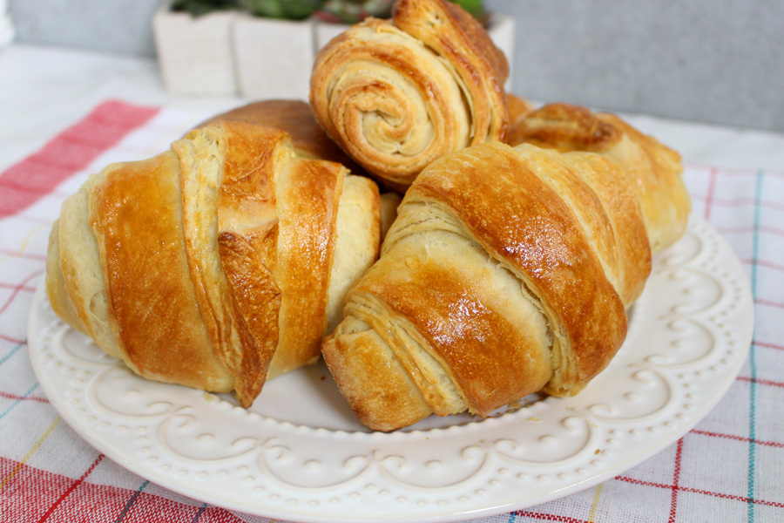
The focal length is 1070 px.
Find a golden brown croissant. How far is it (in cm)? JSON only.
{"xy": [492, 286], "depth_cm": 33.9}
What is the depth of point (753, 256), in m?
0.463
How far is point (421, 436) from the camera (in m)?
0.345
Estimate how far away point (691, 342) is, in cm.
37.8
